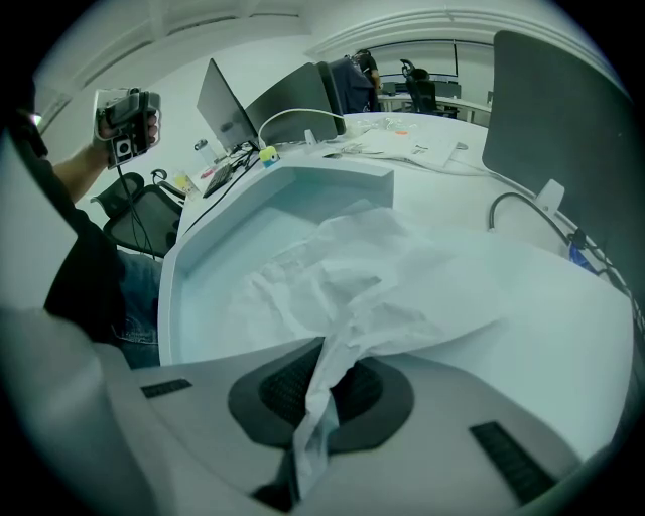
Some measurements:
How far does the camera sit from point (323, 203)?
around 0.229 m

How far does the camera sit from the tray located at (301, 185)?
around 0.276 m

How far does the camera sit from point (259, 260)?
around 0.200 m

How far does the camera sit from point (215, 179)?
around 0.615 m

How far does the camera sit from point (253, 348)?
around 0.138 m

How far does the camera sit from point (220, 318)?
around 0.165 m

